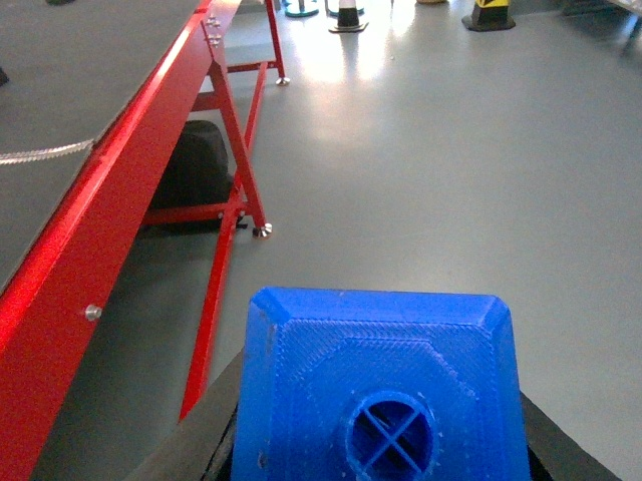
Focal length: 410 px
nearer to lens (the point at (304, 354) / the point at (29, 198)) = point at (304, 354)
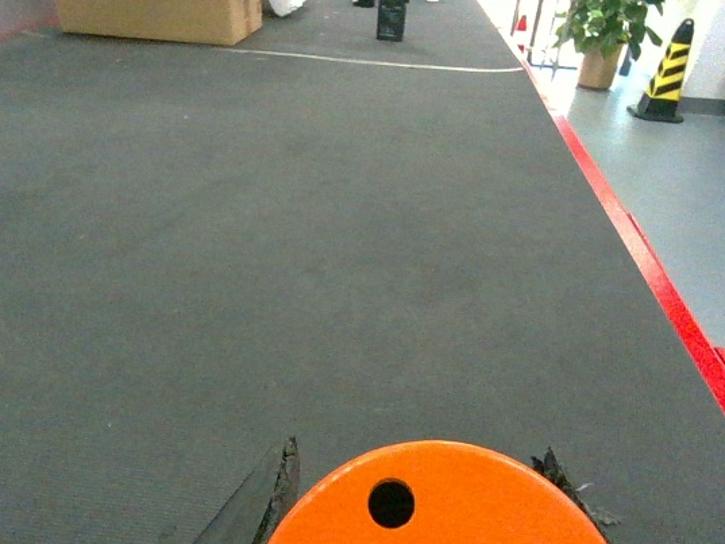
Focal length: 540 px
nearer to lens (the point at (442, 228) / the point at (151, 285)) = point at (151, 285)
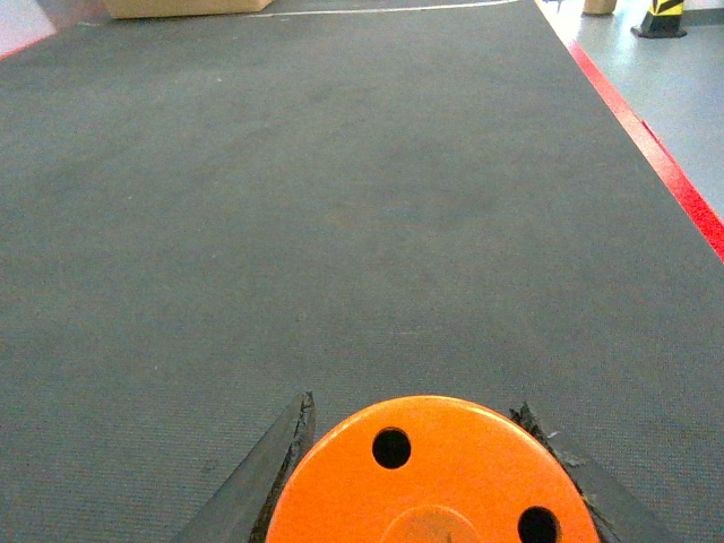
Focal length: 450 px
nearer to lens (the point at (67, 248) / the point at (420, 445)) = point at (420, 445)
